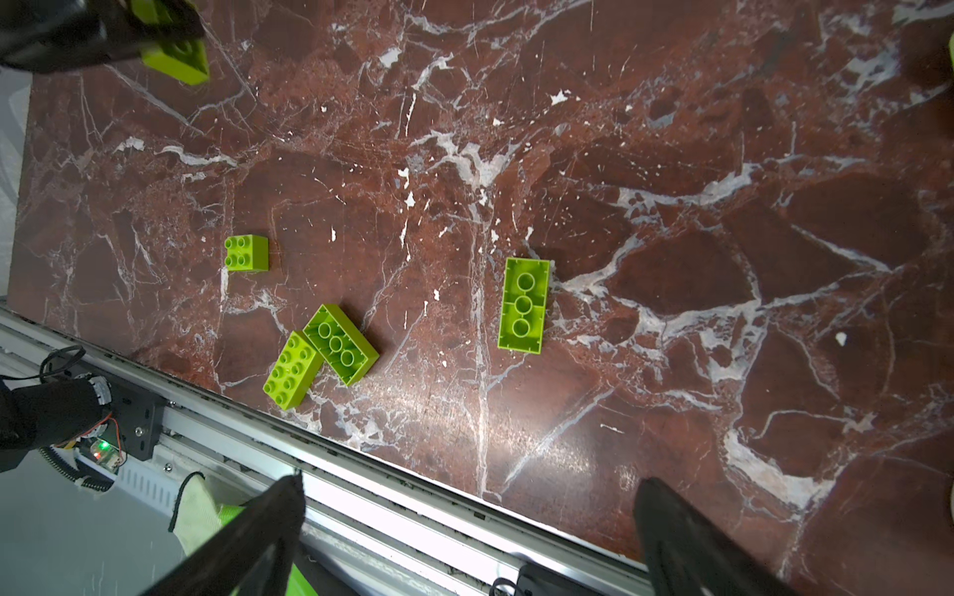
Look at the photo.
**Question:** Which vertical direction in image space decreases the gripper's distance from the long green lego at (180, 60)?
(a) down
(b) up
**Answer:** (b) up

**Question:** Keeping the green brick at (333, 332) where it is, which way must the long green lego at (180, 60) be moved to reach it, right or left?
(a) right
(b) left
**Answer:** (a) right

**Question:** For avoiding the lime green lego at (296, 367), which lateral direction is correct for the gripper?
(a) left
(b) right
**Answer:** (b) right

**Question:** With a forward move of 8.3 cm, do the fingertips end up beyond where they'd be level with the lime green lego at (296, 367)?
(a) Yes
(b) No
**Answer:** (b) No

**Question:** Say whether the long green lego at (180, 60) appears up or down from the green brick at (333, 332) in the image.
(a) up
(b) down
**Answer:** (a) up

